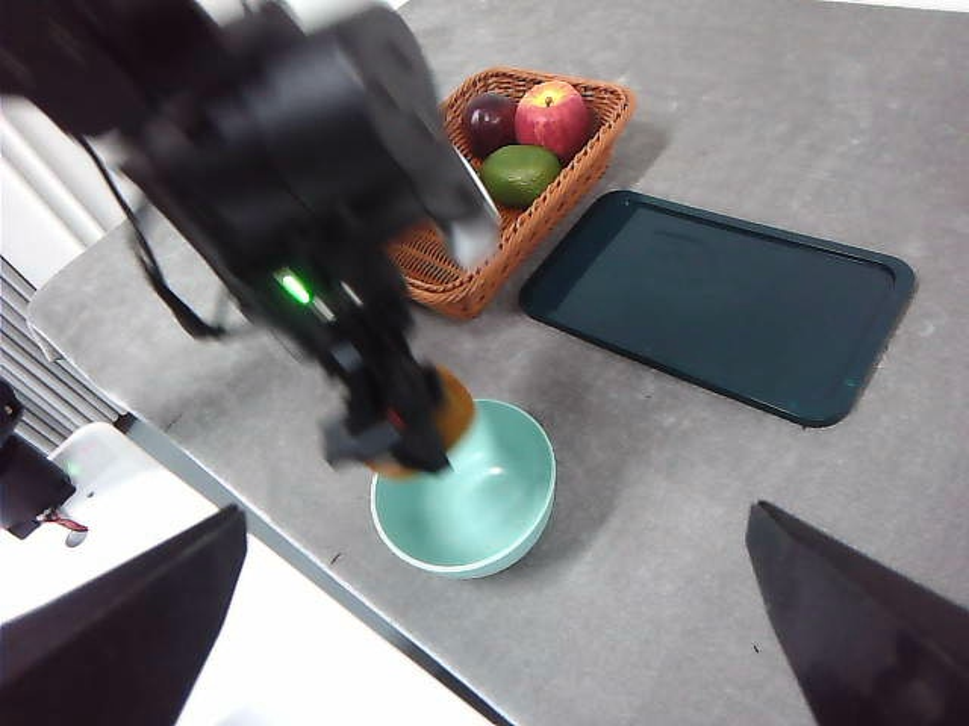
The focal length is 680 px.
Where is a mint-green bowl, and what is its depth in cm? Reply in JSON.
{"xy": [465, 521], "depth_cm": 46.0}
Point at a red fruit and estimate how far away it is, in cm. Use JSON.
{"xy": [553, 120], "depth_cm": 61.0}
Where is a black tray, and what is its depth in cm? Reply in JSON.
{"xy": [775, 318], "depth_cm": 50.7}
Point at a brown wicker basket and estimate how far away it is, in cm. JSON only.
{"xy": [456, 291], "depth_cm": 52.3}
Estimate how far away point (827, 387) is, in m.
0.461
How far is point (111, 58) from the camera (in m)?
0.224
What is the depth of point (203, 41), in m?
0.232
